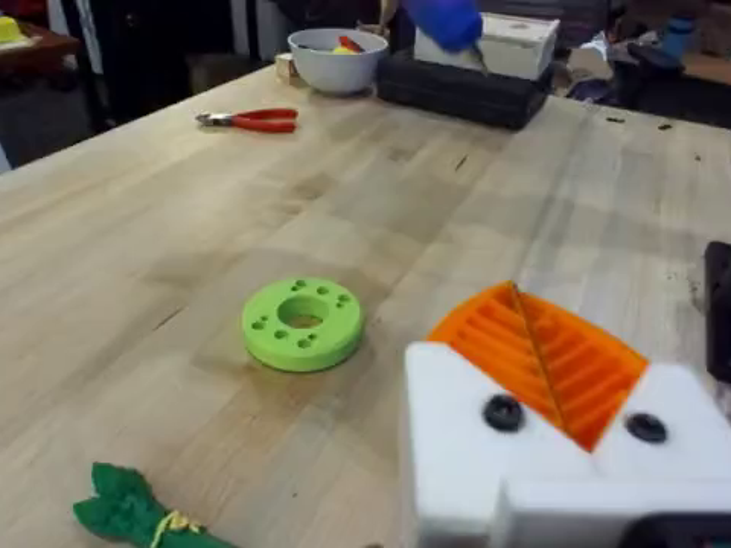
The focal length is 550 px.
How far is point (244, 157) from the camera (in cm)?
66.6
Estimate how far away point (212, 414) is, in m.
0.356
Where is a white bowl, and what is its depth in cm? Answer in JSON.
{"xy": [338, 57], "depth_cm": 79.9}
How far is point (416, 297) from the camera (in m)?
0.463
